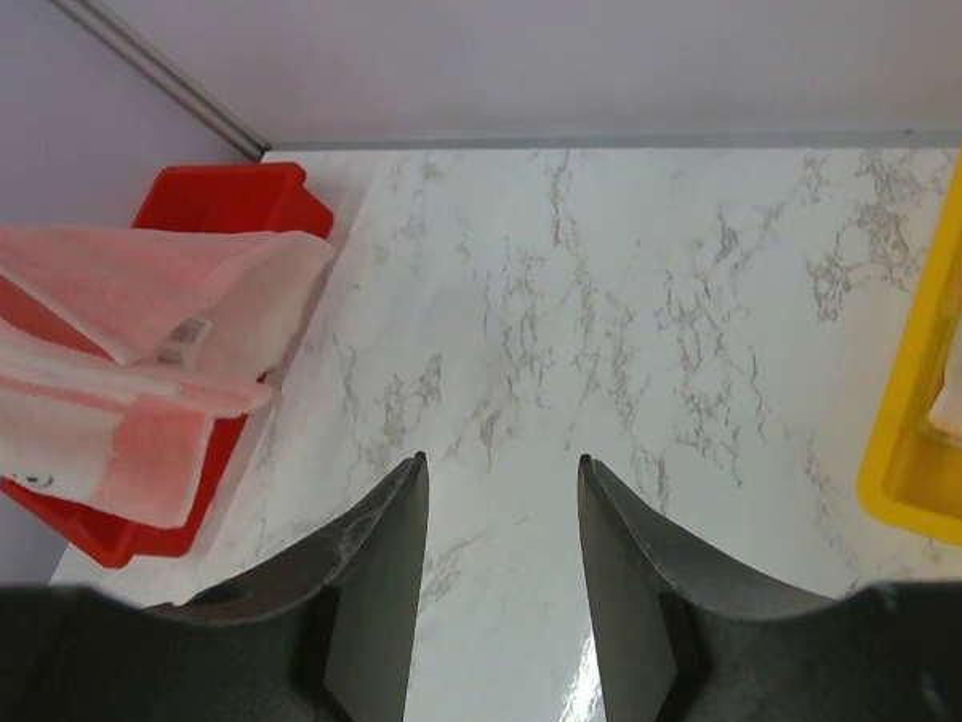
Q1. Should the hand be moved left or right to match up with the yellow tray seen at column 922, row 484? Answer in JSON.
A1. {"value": "right"}

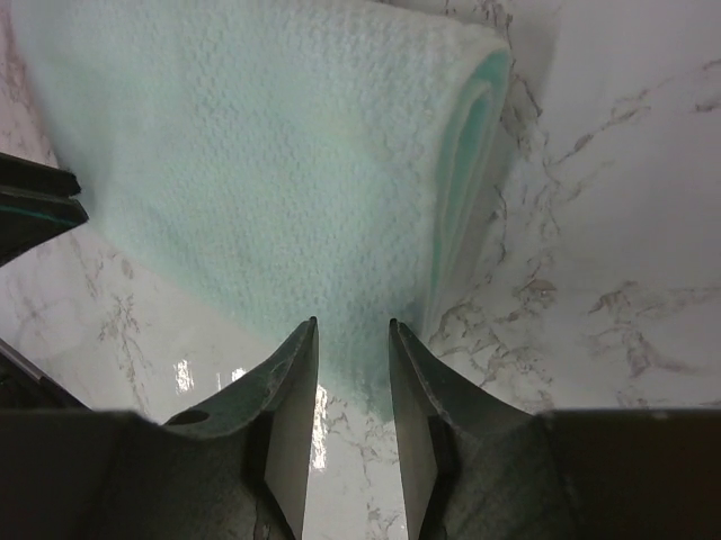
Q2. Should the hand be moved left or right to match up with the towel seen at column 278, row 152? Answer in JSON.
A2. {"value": "left"}

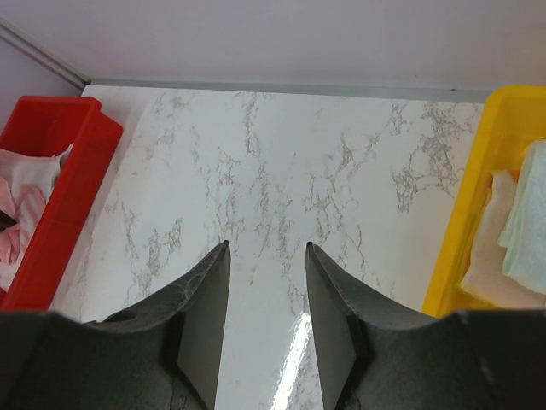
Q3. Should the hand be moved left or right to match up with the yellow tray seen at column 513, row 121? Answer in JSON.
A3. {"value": "right"}

